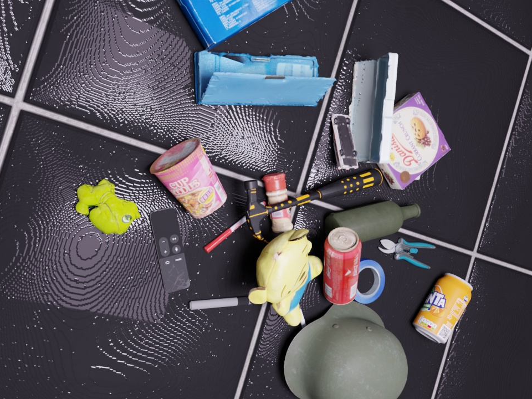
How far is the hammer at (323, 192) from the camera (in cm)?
95.4
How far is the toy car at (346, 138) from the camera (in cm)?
98.9
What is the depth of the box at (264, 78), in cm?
87.7
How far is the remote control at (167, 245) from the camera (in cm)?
88.1
